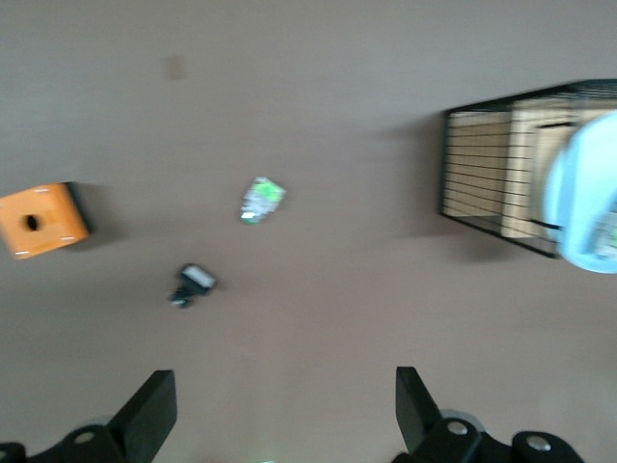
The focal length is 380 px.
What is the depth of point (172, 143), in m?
0.512
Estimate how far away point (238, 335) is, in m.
0.590
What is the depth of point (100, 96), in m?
0.488
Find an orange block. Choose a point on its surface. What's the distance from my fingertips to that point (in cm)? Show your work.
Where the fingertips would meet: pixel (288, 377), depth ≈ 16.4 cm
Orange block: pixel (41, 221), depth ≈ 45.4 cm
Ahead = object depth − fingertip depth = 45.4 − 16.4 = 29.0 cm
Right of the fingertips ≈ -32.1 cm
Down from the fingertips ≈ -8.0 cm
Total distance = √(ahead² + right² + down²) = √(29.0² + (-32.1)² + (-8.0)²) = 44.0 cm
